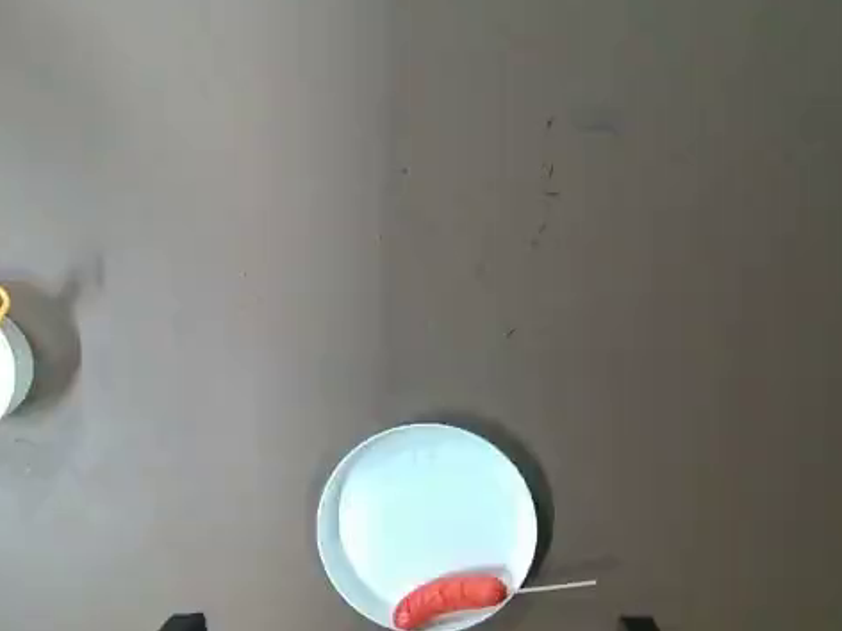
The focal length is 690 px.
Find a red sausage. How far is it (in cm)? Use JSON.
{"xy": [459, 592], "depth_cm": 57.1}
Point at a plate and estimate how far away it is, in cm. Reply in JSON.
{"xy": [423, 503], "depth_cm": 58.6}
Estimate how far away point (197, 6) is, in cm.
54.3
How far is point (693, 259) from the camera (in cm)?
56.4
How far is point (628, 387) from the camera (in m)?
0.577
